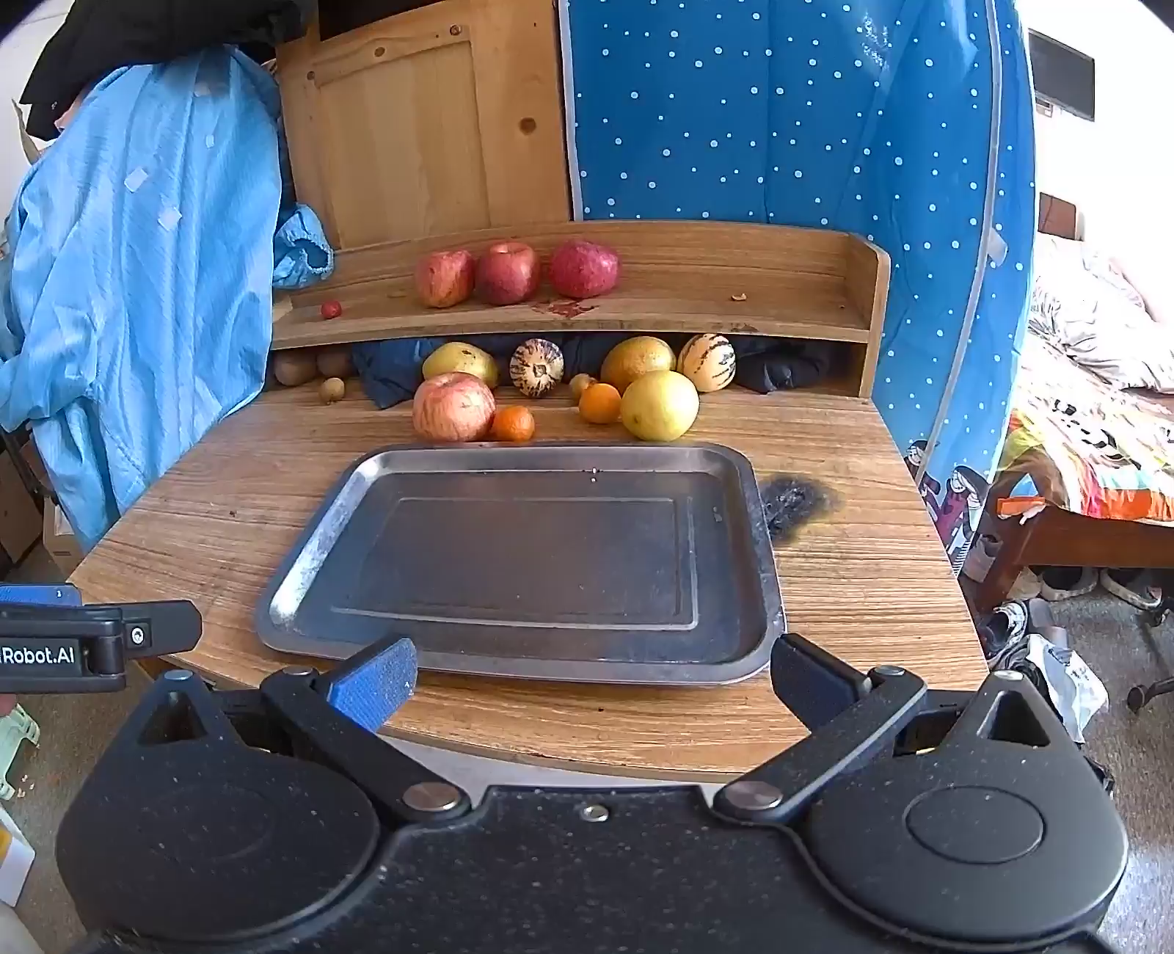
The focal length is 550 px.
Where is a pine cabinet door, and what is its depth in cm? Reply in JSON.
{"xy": [412, 140], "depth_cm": 49.4}
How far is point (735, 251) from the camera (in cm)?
50.5
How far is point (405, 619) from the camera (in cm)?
30.2
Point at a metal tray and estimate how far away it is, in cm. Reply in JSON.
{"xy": [760, 588], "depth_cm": 28.4}
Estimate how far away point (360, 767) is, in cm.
6.0
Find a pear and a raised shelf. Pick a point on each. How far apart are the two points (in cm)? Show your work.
Pear: at (461, 362), depth ≈ 47.8 cm
Raised shelf: at (734, 257), depth ≈ 51.0 cm
Offset in the image plane ≈ 29.2 cm
Depth offset = 51.0 - 47.8 = 3.2 cm
Total distance = sqrt(offset in the image plane^2 + depth offset^2) = sqrt(29.2^2 + 3.2^2) = 29.4 cm
